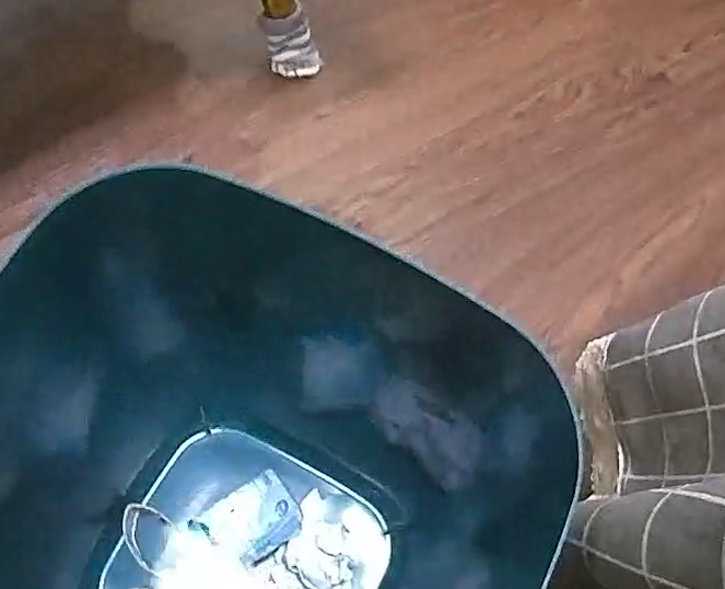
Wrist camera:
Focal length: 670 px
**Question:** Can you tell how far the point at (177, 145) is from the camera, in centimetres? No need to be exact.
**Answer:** It's about 62 centimetres away.

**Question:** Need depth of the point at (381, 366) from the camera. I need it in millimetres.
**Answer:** 319 millimetres or so.

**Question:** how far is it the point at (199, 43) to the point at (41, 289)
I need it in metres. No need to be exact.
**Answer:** Best guess: 0.52 metres.

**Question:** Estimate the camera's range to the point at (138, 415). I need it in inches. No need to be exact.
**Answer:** That's 16 inches.

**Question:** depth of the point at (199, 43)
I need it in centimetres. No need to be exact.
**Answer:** 69 centimetres or so.

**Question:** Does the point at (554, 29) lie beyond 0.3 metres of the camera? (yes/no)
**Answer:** yes

